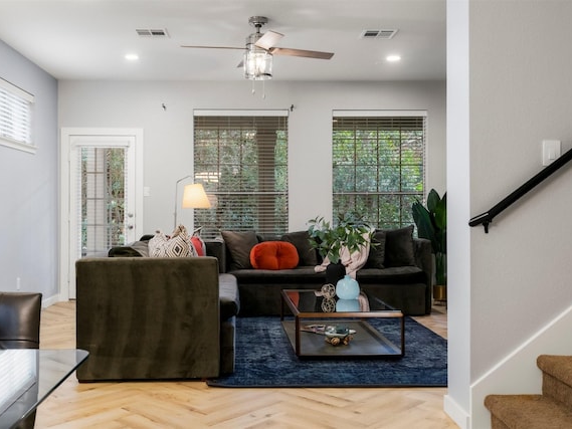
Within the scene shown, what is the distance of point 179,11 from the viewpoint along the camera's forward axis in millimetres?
4410

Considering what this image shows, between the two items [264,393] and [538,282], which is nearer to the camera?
[538,282]

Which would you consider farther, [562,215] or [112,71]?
[112,71]

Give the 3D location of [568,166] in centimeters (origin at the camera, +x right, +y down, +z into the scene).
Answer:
(128, -22, 251)

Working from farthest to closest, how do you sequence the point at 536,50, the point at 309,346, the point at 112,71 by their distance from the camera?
the point at 112,71, the point at 309,346, the point at 536,50

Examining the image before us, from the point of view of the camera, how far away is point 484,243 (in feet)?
8.18

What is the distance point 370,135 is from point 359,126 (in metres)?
0.18

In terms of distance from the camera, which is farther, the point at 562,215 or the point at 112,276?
the point at 112,276

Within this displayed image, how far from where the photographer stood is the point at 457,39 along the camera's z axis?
265 centimetres

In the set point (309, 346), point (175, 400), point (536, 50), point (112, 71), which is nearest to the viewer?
point (536, 50)

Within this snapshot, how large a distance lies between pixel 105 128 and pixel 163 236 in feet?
9.57

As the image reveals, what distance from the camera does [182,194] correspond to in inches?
265

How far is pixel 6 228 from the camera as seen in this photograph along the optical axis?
521 cm

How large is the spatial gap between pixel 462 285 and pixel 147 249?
2.65 meters

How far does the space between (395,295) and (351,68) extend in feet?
8.42

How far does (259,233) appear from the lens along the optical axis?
6849 mm

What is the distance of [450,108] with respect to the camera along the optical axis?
2.76 metres

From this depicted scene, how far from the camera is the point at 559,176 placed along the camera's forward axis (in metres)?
2.51

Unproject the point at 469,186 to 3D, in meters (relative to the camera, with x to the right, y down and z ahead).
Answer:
(0.83, -0.13, 2.50)

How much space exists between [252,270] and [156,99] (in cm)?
256

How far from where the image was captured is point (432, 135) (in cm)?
684

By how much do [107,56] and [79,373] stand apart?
3567 mm

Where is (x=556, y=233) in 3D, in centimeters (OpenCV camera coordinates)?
(123, 9, 251)
